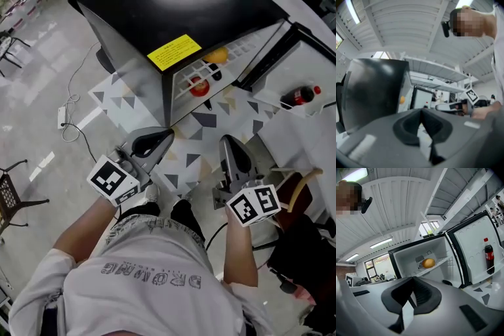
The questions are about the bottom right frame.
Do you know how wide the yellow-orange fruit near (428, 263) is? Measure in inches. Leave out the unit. 3.2
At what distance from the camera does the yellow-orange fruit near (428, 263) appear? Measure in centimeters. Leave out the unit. 28.4
